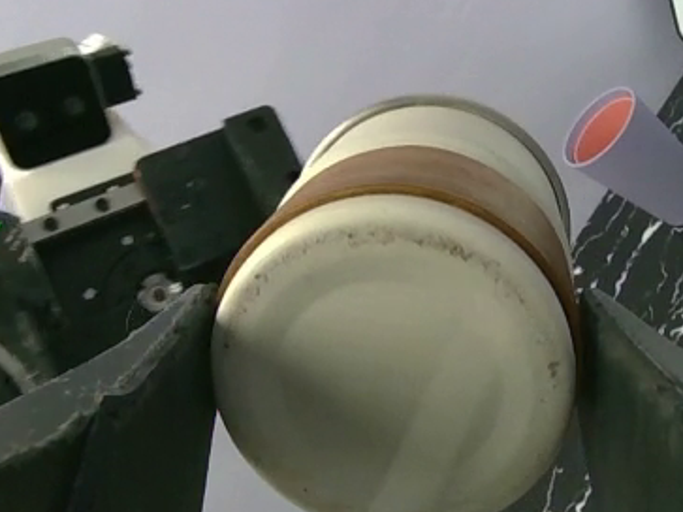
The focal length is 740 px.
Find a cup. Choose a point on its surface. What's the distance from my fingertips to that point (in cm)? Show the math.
Where the fingertips would meet: at (403, 302), depth ~ 14.9 cm
Cup: at (619, 142), depth ~ 63.2 cm
Forward = object depth - fingertip depth = 63.2 - 14.9 = 48.3 cm
Right of the fingertips ~ 18.0 cm
Down from the fingertips ~ -7.4 cm
Distance = sqrt(forward**2 + right**2 + down**2) = sqrt(48.3**2 + 18.0**2 + (-7.4)**2) = 52.1 cm
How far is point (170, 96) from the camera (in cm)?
71.5
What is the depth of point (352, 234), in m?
0.118
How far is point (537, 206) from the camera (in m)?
0.146
